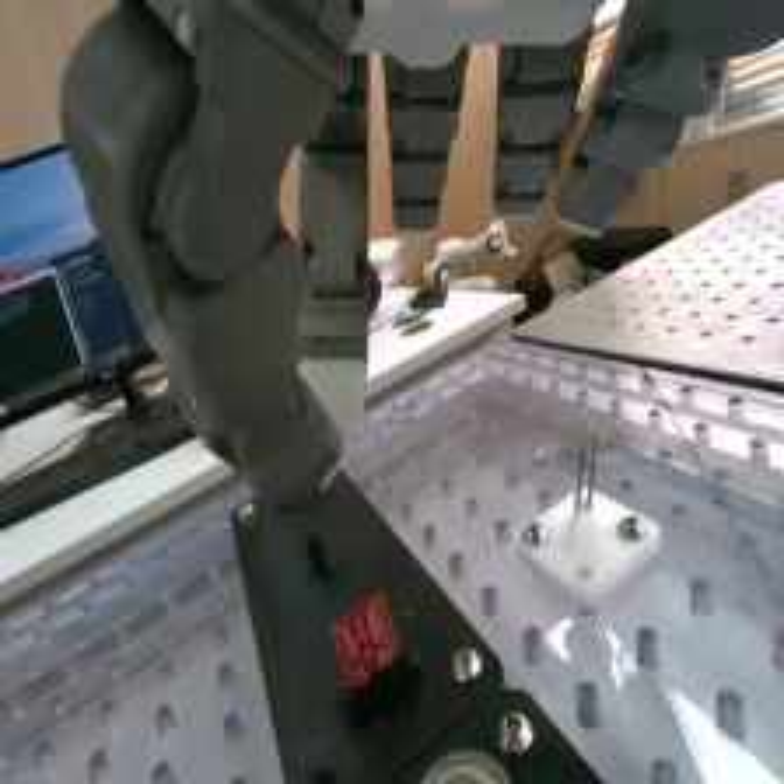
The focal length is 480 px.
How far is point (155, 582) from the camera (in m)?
0.281
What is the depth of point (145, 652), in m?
0.231
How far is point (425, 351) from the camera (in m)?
0.720
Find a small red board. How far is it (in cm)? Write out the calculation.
Position in the image: (369, 642)
Edge pixels: (338, 649), (396, 634)
Size in pixels = √((396 - 338)² + (649 - 634)²) = 60 px
Real size ≈ 1.9 cm
Depth = focal length × real size / size in pixels = 480 × 1.9 / 60 = 15.2 cm
